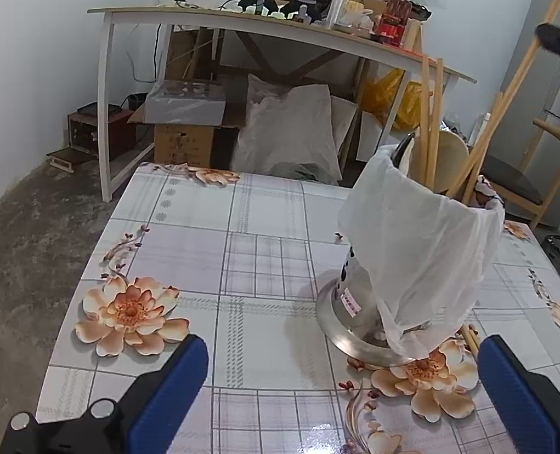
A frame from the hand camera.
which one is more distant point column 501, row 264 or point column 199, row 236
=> point column 501, row 264
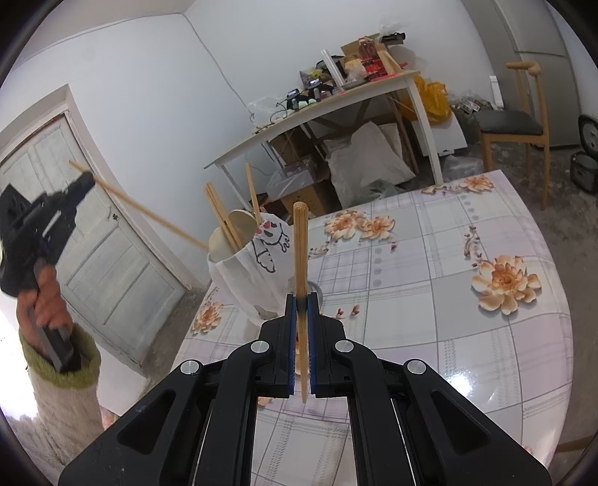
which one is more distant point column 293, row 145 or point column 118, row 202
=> point column 293, row 145
